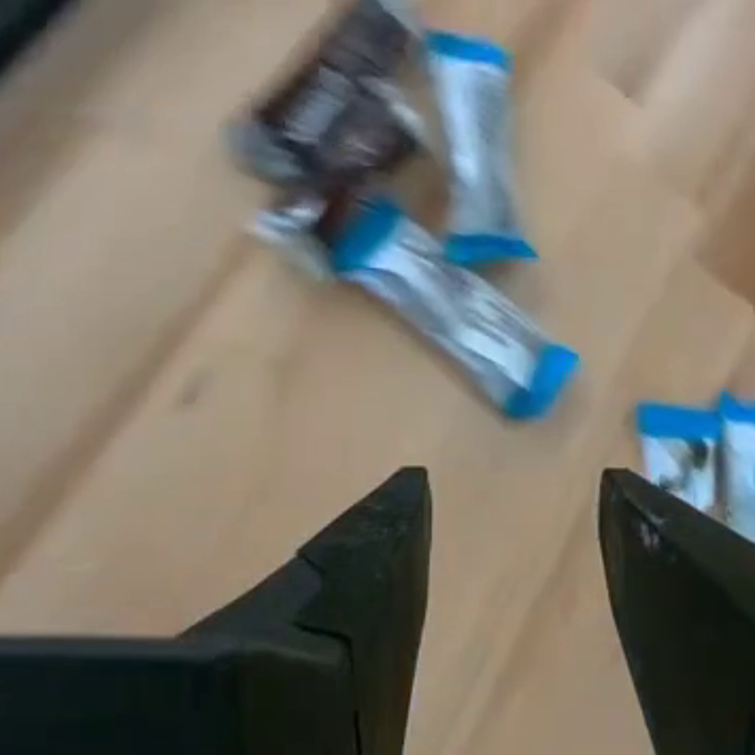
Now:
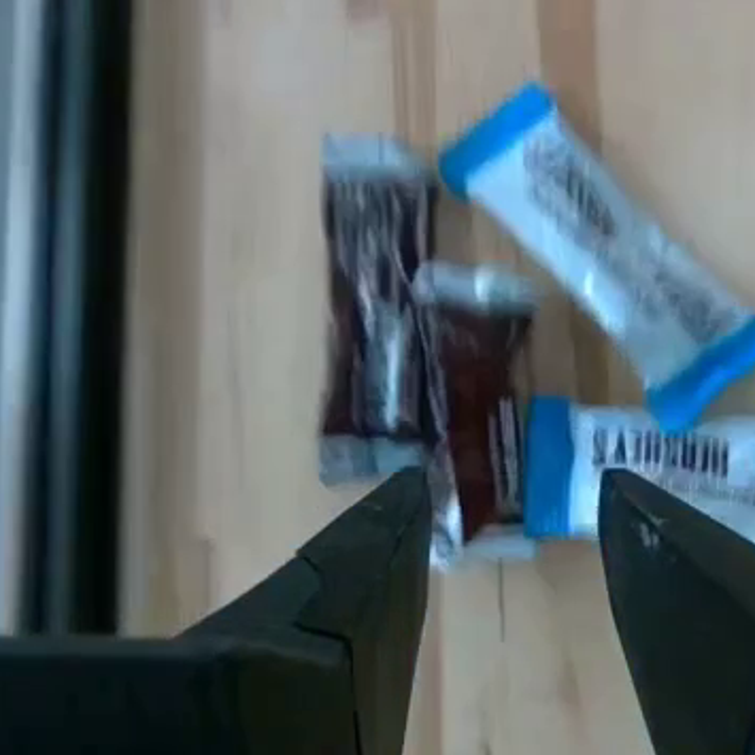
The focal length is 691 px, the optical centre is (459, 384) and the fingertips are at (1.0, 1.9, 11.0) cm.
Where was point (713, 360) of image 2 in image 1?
[498, 241]
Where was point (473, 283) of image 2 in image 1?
[400, 108]
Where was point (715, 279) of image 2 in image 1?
[520, 210]
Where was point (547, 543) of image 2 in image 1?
[335, 279]
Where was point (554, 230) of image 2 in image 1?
[464, 115]
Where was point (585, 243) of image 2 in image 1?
[477, 133]
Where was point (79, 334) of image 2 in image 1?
out of view
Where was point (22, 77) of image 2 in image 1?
out of view
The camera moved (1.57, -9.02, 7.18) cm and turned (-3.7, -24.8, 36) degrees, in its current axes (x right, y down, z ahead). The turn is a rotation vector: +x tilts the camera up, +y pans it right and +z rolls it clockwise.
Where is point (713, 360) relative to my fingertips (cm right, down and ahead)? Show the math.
Match in image 1: (498, 241)
Lens distortion: small
Corrected for the turn = (498, 241) rotated by (3.7, 24.8, -36) degrees = (684, 87)
Disparity in y = 87 - 360 = -273 px
Pixels from centre = 87 - 384 = -297 px
Depth = (focal length · move down - pixels from centre · move ahead) / disparity = (691 · (-9.02) - (-297) · 7.18) / (-273) = (-6232.82 - (-2132.46)) / (-273) = -4100.36 / (-273) = 15.0 cm
Right of the camera = (x - centre x) · depth / focal length = (713 - 459) · 15.0 / 691 = 5.5 cm
Down from the camera = (y - centre y) · depth / focal length = (360 - 384) · 15.0 / 691 = -0.5 cm
Offset = (right, down, depth) - fingertips = (5.5, -0.5, 15.0) - (1.0, 1.9, 11.0) = (4.5, -2.4, 4.0) cm
Between the fingers? no
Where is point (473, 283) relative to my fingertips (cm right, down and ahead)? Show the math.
Match in image 1: (400, 108)
Lens distortion: small
Corrected for the turn = (400, 108) rotated by (3.7, 24.8, -36) degrees = (515, 54)
Disparity in y = 54 - 283 = -229 px
Pixels from centre = 54 - 384 = -330 px
Depth = (focal length · move down - pixels from centre · move ahead) / disparity = (691 · (-9.02) - (-330) · 7.18) / (-229) = (-6232.82 - (-2369.4)) / (-229) = -3863.42 / (-229) = 16.9 cm
Right of the camera = (x - centre x) · depth / focal length = (473 - 459) · 16.9 / 691 = 0.3 cm
Down from the camera = (y - centre y) · depth / focal length = (283 - 384) · 16.9 / 691 = -2.5 cm
Offset = (right, down, depth) - fingertips = (0.3, -2.5, 16.9) - (1.0, 1.9, 11.0) = (-0.7, -4.4, 5.9) cm
Between the fingers? no
